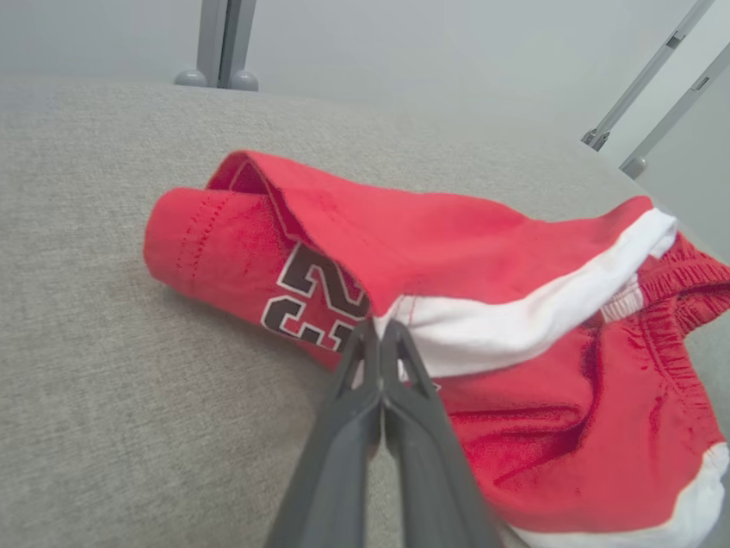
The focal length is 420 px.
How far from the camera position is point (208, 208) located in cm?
13.2

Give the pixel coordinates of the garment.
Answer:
(527,319)

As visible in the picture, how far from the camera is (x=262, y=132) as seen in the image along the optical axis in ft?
0.94

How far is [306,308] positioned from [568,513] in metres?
0.12

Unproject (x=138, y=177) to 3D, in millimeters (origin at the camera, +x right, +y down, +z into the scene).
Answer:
(-107, -46, 208)

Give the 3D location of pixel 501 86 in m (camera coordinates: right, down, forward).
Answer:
(0.278, -0.380, 0.861)

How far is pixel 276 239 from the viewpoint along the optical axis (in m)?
0.13

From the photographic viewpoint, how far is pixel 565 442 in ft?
0.53

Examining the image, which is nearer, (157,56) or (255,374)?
(255,374)

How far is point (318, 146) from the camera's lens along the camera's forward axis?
0.997 feet

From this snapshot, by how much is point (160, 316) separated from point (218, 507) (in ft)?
0.23

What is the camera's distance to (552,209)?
41.2cm

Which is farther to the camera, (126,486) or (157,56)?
(157,56)

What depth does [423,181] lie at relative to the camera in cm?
33.2

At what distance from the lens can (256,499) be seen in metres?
0.13

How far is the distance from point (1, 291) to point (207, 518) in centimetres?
10.2

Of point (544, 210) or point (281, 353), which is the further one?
point (544, 210)

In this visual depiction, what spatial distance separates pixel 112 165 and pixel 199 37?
0.42 meters
